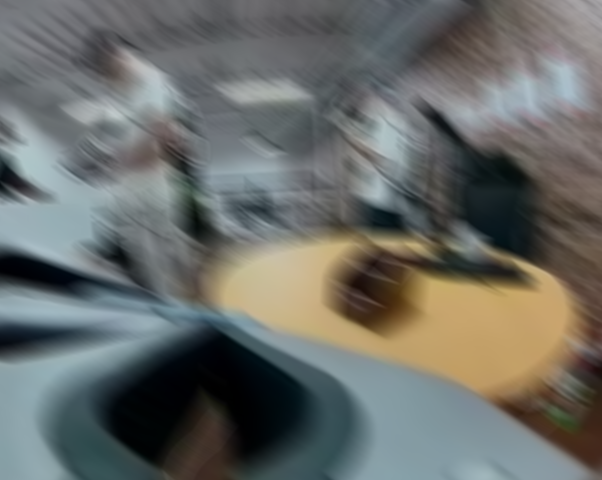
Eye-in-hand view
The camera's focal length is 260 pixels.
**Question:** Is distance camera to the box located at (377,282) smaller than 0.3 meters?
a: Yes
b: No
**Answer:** b

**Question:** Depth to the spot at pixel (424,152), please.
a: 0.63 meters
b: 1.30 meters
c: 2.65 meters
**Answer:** c

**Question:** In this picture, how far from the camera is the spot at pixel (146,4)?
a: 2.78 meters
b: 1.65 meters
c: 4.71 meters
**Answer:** b

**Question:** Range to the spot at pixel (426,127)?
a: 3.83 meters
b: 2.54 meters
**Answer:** b

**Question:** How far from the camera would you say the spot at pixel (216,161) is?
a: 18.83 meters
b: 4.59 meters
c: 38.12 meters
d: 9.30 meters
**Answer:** b

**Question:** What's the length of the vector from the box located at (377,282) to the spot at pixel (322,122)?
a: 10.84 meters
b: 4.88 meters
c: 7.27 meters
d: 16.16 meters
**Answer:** b

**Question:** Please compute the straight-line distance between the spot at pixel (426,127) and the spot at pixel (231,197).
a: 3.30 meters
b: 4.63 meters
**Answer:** a

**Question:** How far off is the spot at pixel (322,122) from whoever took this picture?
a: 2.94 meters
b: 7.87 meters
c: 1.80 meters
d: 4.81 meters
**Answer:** d

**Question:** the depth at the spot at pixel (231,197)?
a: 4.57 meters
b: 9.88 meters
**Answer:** a

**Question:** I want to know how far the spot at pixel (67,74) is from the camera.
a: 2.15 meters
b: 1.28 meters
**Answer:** a

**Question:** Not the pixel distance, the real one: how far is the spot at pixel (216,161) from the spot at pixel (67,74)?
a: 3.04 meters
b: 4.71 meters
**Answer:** a

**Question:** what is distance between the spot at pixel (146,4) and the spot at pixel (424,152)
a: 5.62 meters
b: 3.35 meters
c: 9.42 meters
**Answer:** b

